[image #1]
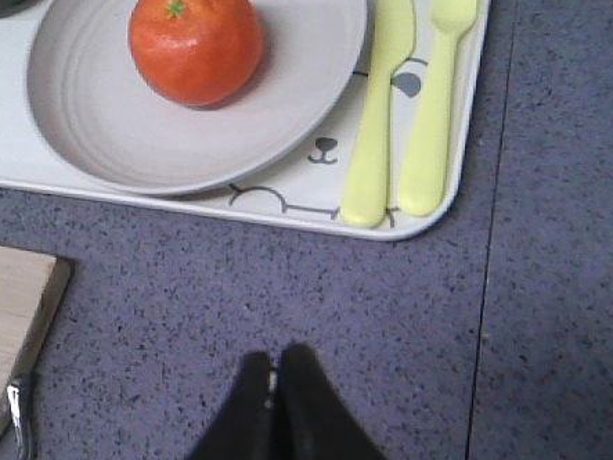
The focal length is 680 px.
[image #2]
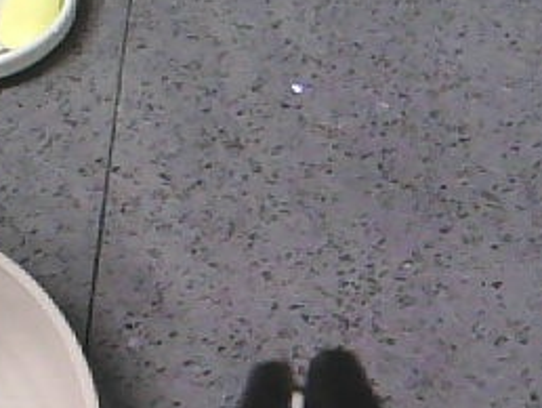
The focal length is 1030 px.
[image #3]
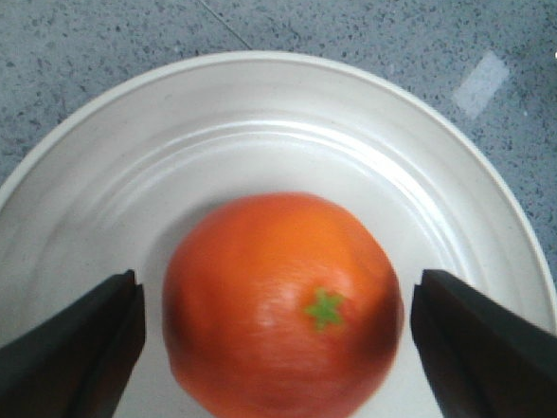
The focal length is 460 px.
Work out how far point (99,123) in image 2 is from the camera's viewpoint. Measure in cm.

36.6

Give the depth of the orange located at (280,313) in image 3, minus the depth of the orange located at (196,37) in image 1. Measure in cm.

-22.6

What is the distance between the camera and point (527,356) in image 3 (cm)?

7.2

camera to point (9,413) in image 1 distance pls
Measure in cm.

33.0

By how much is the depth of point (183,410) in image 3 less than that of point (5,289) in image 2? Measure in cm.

13.4

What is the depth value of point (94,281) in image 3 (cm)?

15.9

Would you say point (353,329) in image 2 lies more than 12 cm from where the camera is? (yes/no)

yes

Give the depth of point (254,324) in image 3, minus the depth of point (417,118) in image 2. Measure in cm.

-24.1

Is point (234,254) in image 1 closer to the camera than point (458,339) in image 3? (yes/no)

no

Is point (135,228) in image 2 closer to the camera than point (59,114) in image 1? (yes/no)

yes

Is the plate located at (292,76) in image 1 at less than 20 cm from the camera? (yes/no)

no

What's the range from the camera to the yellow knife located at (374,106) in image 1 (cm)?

36.3

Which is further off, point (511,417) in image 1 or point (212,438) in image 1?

point (511,417) in image 1

